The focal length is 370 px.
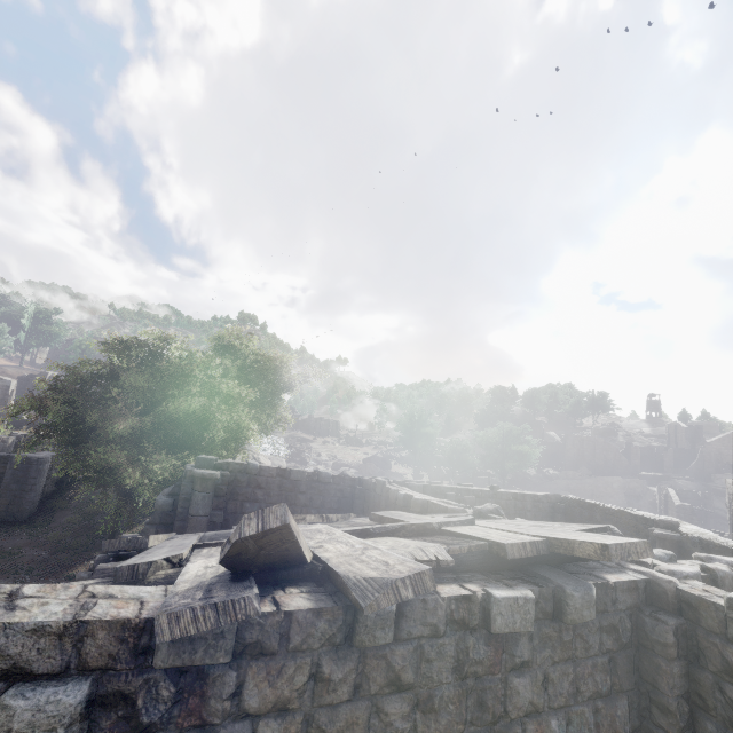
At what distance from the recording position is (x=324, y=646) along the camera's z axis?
10.1 ft

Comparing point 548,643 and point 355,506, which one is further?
point 355,506

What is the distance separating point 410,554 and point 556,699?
220 centimetres

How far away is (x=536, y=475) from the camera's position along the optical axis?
69.4m

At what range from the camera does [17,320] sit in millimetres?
67438

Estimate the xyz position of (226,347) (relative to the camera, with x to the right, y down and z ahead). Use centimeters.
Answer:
(-1050, -141, 2742)

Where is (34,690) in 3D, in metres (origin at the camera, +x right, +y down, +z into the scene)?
(-2.08, 2.03, 2.30)

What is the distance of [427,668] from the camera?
3.39 meters

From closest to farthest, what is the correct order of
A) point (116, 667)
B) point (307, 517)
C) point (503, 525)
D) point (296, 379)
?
1. point (116, 667)
2. point (503, 525)
3. point (307, 517)
4. point (296, 379)

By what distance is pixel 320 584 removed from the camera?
3.64 meters

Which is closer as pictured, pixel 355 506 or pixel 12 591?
pixel 12 591

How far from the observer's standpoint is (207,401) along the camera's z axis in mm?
14188

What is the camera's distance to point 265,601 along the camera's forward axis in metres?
3.13

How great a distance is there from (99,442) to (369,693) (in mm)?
13930

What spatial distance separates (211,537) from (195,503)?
3495 mm

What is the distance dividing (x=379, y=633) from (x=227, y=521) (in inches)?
386

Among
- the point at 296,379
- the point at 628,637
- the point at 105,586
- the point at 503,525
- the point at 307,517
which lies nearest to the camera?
the point at 105,586

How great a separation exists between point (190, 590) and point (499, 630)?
9.62ft

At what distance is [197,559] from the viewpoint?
4.57 m

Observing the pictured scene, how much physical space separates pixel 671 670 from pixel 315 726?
159 inches

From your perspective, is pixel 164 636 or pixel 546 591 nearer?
pixel 164 636

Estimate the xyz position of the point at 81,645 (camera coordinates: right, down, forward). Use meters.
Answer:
(-1.93, 1.89, 2.48)

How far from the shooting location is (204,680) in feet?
8.96
